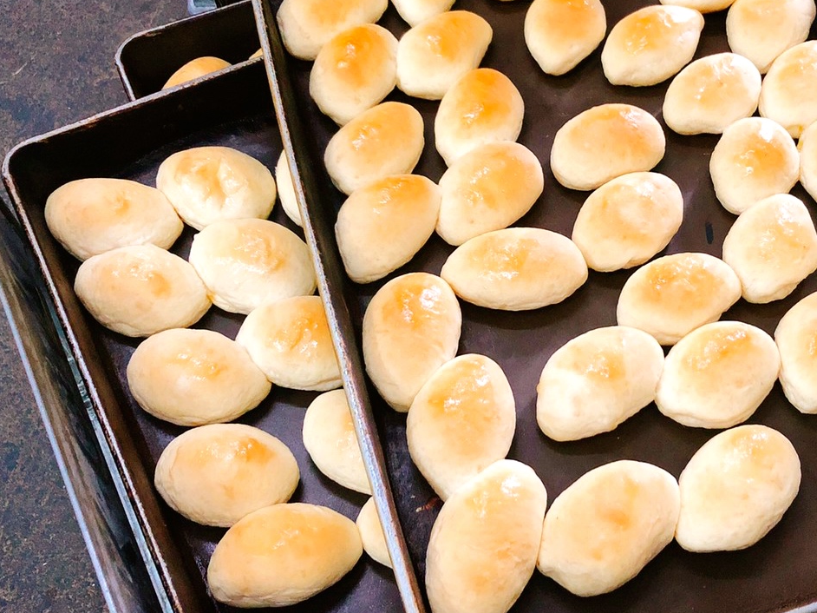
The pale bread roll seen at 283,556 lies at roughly 22.4 in from the camera.
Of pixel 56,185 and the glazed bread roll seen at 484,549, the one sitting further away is pixel 56,185.
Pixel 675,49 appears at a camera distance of 28.6 in.
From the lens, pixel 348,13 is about 29.1 in away.
